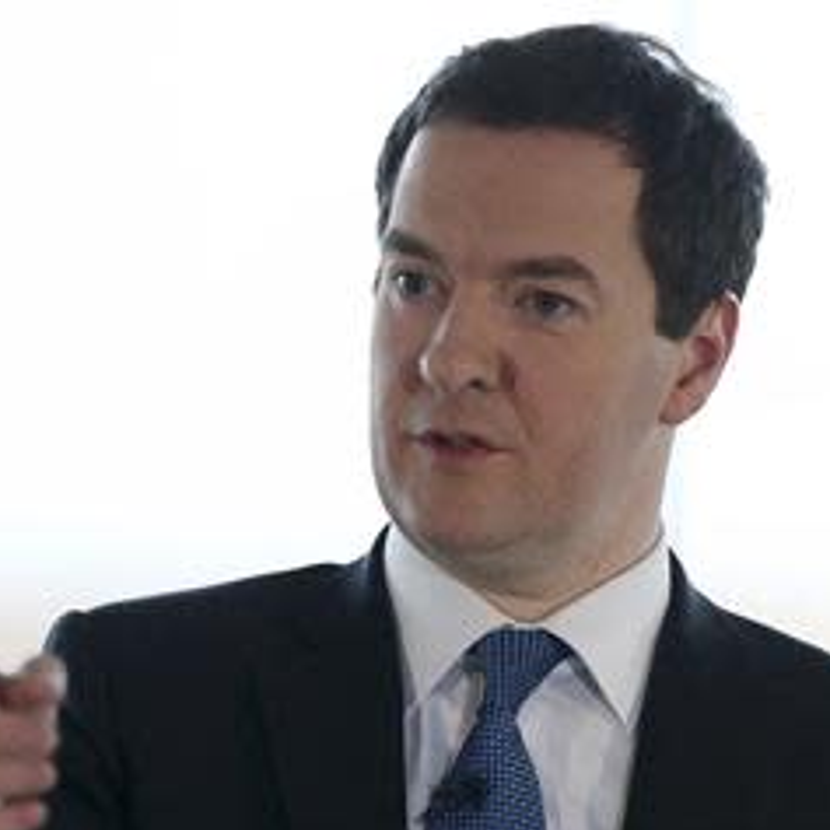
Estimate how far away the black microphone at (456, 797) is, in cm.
409.8
